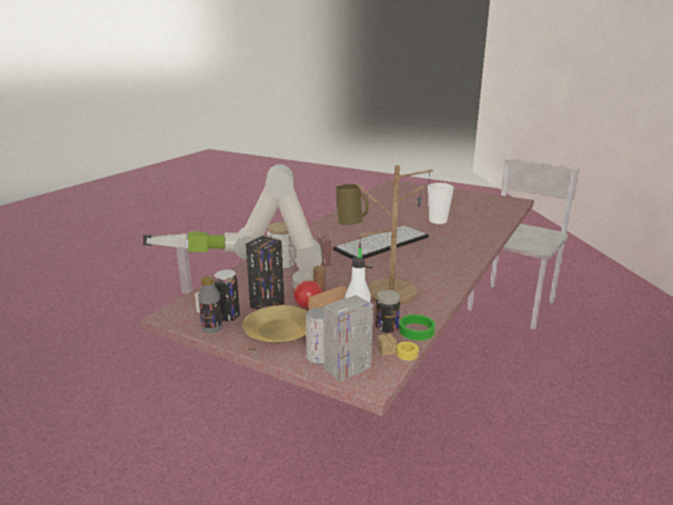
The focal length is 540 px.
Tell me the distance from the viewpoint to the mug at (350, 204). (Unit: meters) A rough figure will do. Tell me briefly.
Roughly 1.6 m.
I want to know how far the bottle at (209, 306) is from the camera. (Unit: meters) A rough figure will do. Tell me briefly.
Maybe 1.4 m.
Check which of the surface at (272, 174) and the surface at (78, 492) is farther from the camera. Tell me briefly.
The surface at (78, 492), I'd say.
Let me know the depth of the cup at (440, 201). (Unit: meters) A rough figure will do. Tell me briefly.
About 1.4 m from the camera.
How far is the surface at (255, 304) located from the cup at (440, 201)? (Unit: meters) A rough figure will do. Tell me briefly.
Estimated: 0.6 m.
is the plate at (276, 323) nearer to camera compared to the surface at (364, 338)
Nope.
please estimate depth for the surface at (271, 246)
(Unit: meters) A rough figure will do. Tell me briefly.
Maybe 1.4 m.
